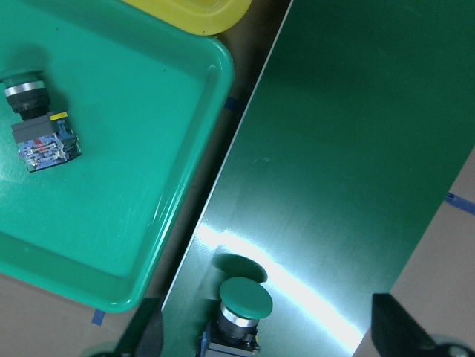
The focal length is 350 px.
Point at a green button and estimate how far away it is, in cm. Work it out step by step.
Location: (245, 297)
Endpoints: (220, 285), (271, 311)
Span in pixels = √((271 - 220)² + (311 - 285)²) = 57 px
Physical span ≈ 3.9 cm
Depth = focal length × physical span / span in pixels = 350 × 3.9 / 57 = 23.9 cm
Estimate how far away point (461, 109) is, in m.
0.229
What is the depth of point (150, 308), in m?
0.134
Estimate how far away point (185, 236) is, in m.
0.319
